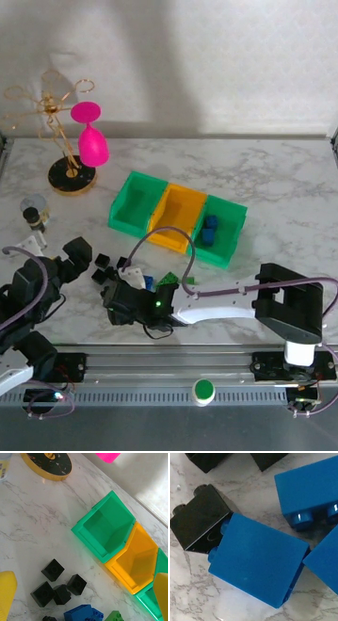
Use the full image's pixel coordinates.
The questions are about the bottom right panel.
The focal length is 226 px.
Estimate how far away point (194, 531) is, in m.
0.114
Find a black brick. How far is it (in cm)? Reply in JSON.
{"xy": [199, 519], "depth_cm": 11.3}
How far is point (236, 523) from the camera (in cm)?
10.6
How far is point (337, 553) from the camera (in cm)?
9.2
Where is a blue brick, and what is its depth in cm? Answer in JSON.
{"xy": [256, 559], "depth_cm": 10.2}
